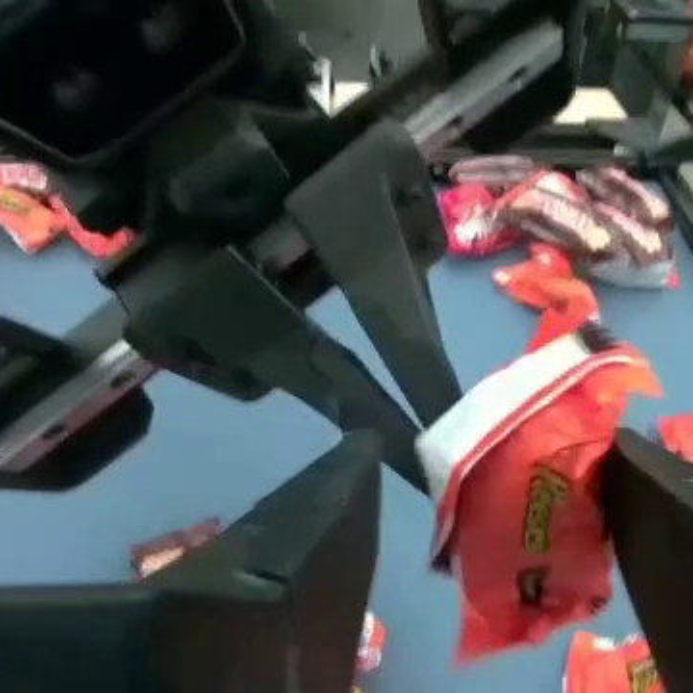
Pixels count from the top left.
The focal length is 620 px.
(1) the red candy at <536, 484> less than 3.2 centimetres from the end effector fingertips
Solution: Yes.
